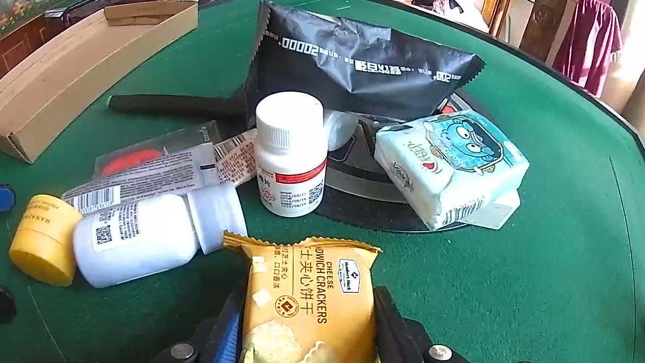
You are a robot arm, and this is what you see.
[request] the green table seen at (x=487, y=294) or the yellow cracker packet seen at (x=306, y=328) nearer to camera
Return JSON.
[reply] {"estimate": "yellow cracker packet"}
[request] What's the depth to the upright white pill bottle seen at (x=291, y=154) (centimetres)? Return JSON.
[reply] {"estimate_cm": 12.2}
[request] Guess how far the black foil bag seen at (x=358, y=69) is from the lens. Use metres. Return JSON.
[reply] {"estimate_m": 0.130}
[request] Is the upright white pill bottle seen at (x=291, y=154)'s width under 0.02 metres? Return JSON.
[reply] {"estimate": false}
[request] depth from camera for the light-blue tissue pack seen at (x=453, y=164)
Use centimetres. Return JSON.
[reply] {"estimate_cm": 13.0}
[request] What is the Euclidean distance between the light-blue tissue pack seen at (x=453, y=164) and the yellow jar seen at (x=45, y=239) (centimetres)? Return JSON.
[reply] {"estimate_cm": 18.8}
